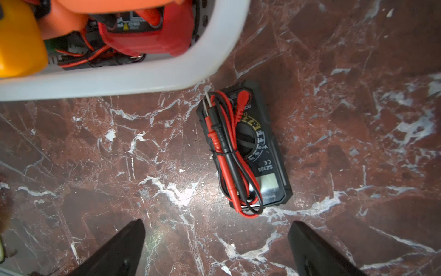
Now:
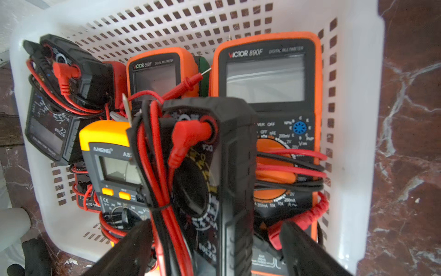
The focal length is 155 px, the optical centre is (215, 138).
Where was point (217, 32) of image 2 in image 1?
out of view
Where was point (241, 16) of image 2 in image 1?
out of view
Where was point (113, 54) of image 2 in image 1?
out of view
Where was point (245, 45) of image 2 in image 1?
out of view
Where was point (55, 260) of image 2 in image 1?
out of view
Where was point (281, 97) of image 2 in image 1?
out of view
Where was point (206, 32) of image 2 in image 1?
out of view
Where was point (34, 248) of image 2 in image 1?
out of view
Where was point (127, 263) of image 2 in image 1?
on the gripper
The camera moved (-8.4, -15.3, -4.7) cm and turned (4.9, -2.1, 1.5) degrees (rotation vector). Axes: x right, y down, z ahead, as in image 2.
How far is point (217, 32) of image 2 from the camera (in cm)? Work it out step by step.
In image 1: out of view, so can't triangulate
Estimated depth ≈ 16.7 cm
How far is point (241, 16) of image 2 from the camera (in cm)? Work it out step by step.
In image 1: out of view, so can't triangulate
Estimated depth ≈ 14.7 cm
